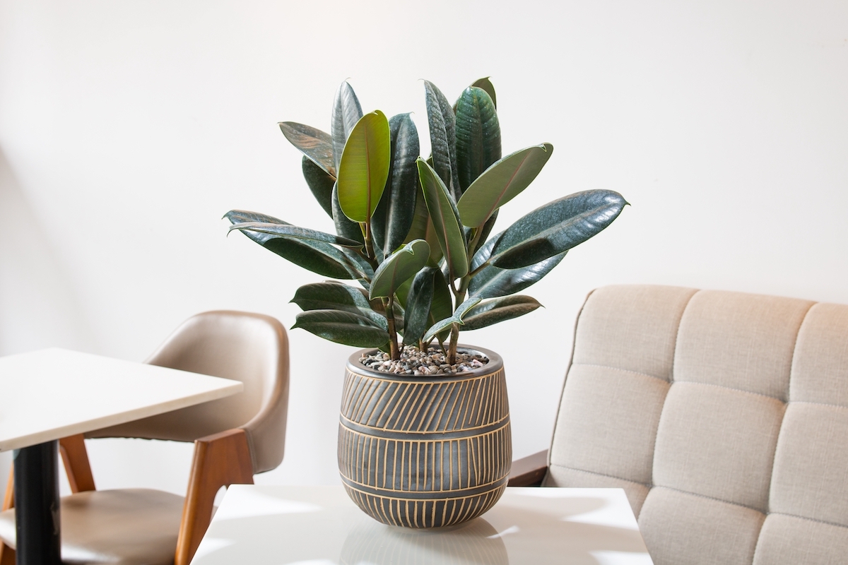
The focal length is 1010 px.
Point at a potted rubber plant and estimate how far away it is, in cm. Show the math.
Location: (422, 292)
Edge pixels: (422, 526), (425, 82)
Size in the image = sqrt((425 - 422)^2 + (526 - 82)^2) = 444 px
Actual size ≈ 59.2 cm
Depth = focal length * actual size / size in the image = 1010 * 59.2 / 444 = 134.7 cm
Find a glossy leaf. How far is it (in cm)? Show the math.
Location: (398, 186)
Edge pixels: (389, 254), (407, 114)
Size in the image = sqrt((407 - 389)^2 + (254 - 114)^2) = 141 px
Actual size ≈ 19.1 cm
Depth = focal length * actual size / size in the image = 1010 * 19.1 / 141 = 136.8 cm
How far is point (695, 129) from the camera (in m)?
2.059
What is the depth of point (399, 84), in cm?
248.3
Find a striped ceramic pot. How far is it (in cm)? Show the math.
Location: (425, 444)
Edge pixels: (338, 450), (509, 436)
Size in the image = sqrt((509 - 338)^2 + (450 - 436)^2) = 172 px
Actual size ≈ 22.7 cm
Depth = focal length * actual size / size in the image = 1010 * 22.7 / 172 = 133.3 cm
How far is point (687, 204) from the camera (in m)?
2.082
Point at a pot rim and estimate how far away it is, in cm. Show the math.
Location: (462, 375)
Edge pixels: (347, 366), (503, 365)
Size in the image = sqrt((503 - 347)^2 + (366 - 365)^2) = 156 px
Actual size ≈ 21.5 cm
Depth = focal length * actual size / size in the image = 1010 * 21.5 / 156 = 139.2 cm
